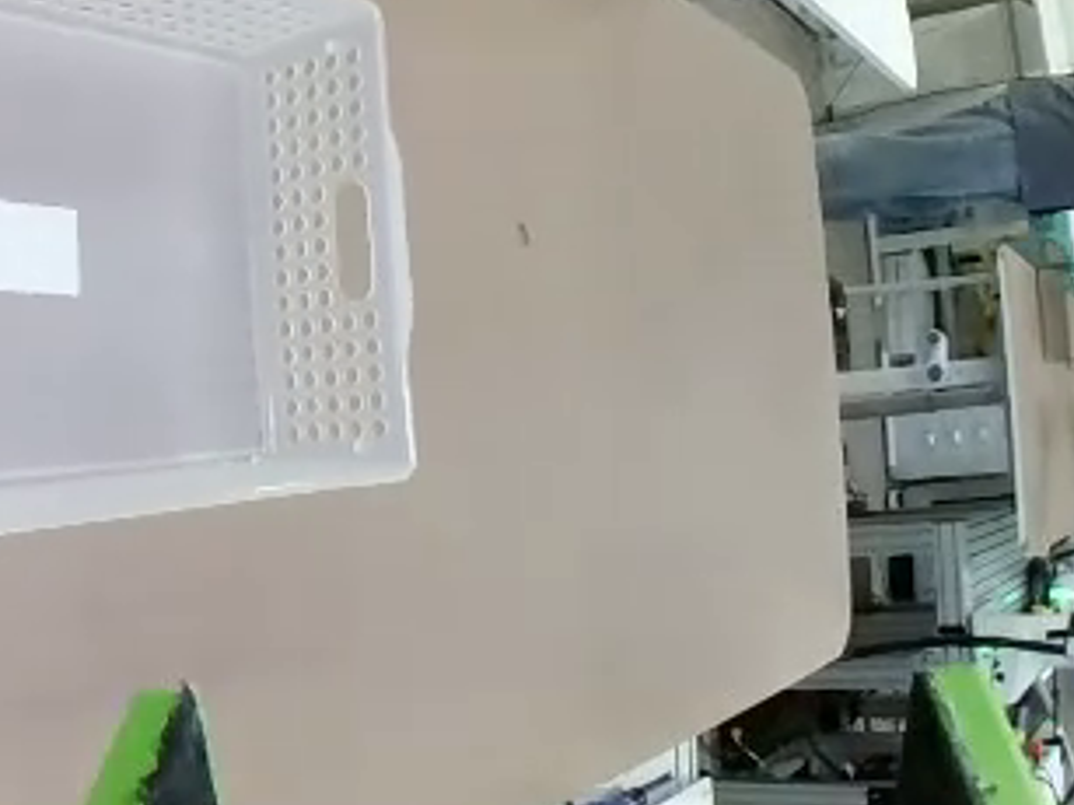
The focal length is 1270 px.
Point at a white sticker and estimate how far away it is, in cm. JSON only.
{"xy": [22, 243], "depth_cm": 46.6}
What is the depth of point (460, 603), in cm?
67.0
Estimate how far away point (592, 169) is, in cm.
84.6
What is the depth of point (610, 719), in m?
0.78
